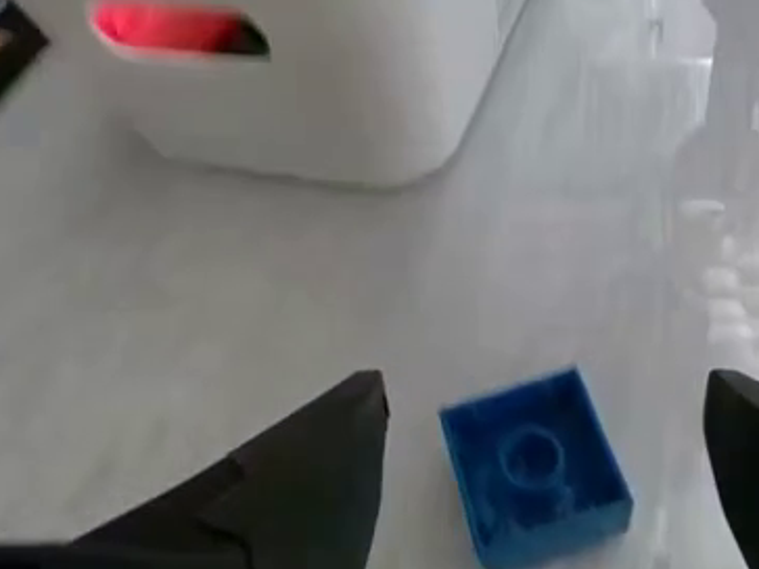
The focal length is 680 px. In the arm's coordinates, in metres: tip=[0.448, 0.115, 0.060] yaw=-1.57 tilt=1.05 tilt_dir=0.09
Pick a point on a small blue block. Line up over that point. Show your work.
Small blue block: pixel (546, 498)
Going straight down, the gripper lands at: (554, 500)
Offset right in the image ≈ -0.002 m
Offset up in the image ≈ 0.001 m
Image right, in the arm's axes = (cos(yaw), sin(yaw)) = (cos(-1.57), sin(-1.57)) = (0.001, -1.000)
Image up, in the arm's axes = (-sin(yaw), cos(yaw)) = (1.000, 0.001)
Move = offset right * image right + offset up * image up = -0.002 * (0.001, -1.000) + 0.001 * (1.000, 0.001) = (0.001, 0.002) m
New position = tip + move = (0.448, 0.115) + (0.001, 0.002) = (0.449, 0.117) m
Length of the move = sqrt(0.001^2 + 0.002^2) = 0.002 m
Already lined up (within 0.02 m)? 0.002 < 0.02, so yes
